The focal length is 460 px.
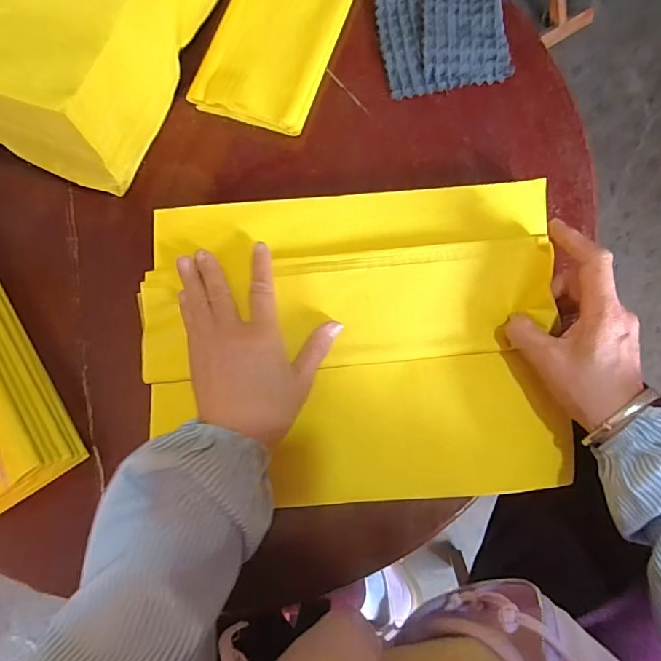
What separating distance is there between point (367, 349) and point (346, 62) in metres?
0.297

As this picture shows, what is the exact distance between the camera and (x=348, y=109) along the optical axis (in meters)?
0.458

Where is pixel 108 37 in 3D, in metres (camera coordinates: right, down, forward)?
(-0.164, -0.216, 0.341)

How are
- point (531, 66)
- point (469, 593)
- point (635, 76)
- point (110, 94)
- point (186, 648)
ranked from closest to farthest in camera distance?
point (186, 648) → point (469, 593) → point (110, 94) → point (531, 66) → point (635, 76)

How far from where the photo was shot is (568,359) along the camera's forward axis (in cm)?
34.1

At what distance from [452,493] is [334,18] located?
1.535 feet

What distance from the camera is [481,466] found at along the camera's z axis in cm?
39.0

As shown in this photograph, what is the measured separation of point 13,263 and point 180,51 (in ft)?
0.882

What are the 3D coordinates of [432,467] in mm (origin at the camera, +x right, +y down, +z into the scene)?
(86, 115, 389)

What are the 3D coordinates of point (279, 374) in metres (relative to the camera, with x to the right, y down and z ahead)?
(-0.039, 0.033, 0.351)

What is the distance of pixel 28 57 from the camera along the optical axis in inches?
13.08

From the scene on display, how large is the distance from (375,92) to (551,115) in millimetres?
178

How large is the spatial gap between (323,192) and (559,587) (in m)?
0.400

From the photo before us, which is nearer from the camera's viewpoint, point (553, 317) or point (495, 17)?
point (553, 317)

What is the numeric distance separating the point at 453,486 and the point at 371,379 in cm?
11.3

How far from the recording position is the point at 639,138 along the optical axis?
100.5 cm

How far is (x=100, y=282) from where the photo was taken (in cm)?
44.2

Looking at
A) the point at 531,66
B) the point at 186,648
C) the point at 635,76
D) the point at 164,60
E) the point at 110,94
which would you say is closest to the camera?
the point at 186,648

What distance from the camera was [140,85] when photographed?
0.405 meters

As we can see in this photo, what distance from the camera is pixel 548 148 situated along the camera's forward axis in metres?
0.455

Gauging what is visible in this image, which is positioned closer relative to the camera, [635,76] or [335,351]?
[335,351]

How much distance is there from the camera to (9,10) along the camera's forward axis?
34.5 cm

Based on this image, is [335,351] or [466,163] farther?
[466,163]
